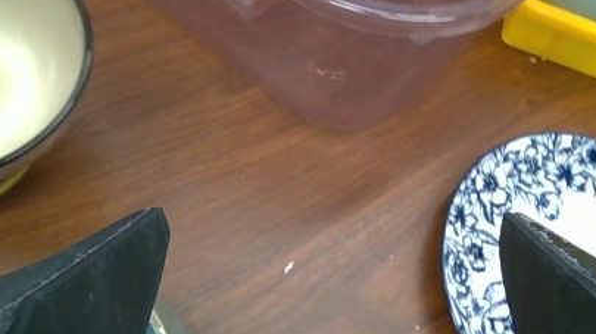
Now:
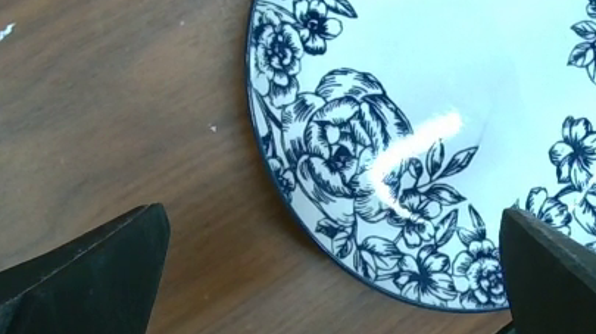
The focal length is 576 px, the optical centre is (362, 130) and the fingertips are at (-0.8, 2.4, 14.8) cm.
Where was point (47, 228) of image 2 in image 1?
out of view
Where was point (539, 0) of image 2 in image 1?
out of view
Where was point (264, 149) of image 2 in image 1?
out of view
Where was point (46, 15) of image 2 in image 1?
[311, 255]
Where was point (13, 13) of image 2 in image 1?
[293, 255]
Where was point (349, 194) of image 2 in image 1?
out of view
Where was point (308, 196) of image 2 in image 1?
out of view
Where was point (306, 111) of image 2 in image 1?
[479, 310]
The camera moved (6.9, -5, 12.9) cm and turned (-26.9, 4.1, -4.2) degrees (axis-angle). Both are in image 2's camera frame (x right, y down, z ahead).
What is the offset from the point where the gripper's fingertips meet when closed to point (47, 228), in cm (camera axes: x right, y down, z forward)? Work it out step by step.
Match in image 1: out of view, so can't triangulate
Estimated depth ≈ 22.6 cm
Right of the camera ≈ -12.5 cm
Down from the camera ≈ 3.9 cm
From the fingertips = (right, down, depth) − fingertips = (-12.5, 3.9, 22.6) − (-0.8, 2.4, 14.8) = (-11.7, 1.5, 7.8) cm
Is that point where the fingertips would close? no
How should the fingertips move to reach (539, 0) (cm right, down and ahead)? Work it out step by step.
Match in image 1: out of view, so can't triangulate
Estimated depth ≈ 29.2 cm
Right of the camera = (x − centre x) × depth ÷ focal length = (539 − 362) × 29.2 ÷ 576 = 9.0 cm
Down from the camera = (y − centre y) × depth ÷ focal length = (0 − 130) × 29.2 ÷ 576 = -6.6 cm
From the fingertips = (right, down, depth) − fingertips = (9.0, -6.6, 29.2) − (-0.8, 2.4, 14.8) = (9.8, -9.0, 14.4) cm
Is that point where the fingertips would close? no
